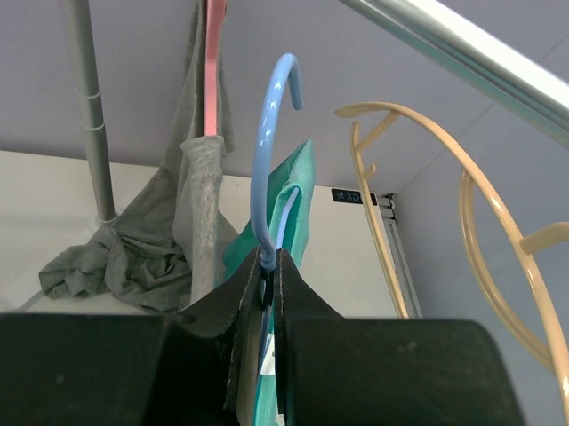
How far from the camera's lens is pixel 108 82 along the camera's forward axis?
0.506 meters

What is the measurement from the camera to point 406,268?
2.441 feet

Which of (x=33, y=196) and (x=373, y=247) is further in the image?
(x=373, y=247)

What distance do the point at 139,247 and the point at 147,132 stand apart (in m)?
0.206

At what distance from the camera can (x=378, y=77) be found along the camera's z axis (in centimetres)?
53.5

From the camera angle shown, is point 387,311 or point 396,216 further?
point 396,216

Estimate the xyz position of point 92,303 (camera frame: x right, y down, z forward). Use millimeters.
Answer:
(-283, 126, 507)

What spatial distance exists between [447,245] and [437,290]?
9.3cm

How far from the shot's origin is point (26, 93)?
0.505m

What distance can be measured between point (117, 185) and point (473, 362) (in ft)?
2.180

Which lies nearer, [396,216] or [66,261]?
[66,261]

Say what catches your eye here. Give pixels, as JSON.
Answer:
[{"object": "light-blue wire hanger", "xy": [269, 142]}]

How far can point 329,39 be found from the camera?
18.57 inches

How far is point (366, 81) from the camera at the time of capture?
0.538 metres

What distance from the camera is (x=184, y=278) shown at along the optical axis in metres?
0.541

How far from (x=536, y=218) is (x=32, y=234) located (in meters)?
0.767

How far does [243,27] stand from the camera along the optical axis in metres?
0.446

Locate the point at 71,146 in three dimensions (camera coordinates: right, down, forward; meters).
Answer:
(-0.375, -0.126, 0.606)
